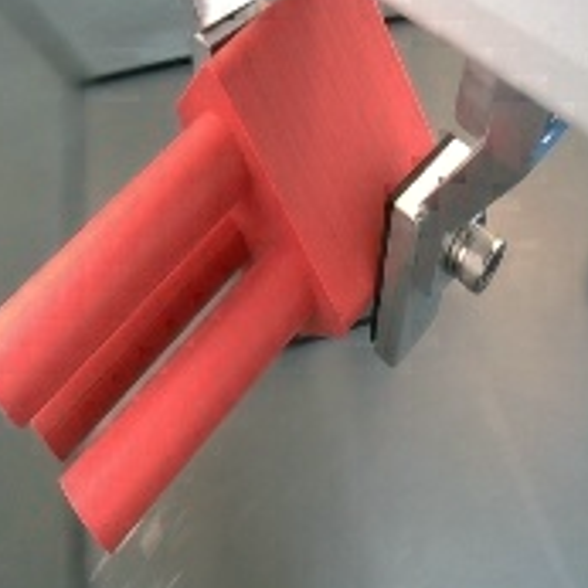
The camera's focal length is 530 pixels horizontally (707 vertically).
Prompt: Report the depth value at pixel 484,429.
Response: 31.3 centimetres

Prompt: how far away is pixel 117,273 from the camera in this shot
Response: 11.4 centimetres

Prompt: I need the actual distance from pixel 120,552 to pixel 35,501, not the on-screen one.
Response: 4.9 centimetres

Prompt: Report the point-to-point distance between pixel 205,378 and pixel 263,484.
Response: 18.9 centimetres

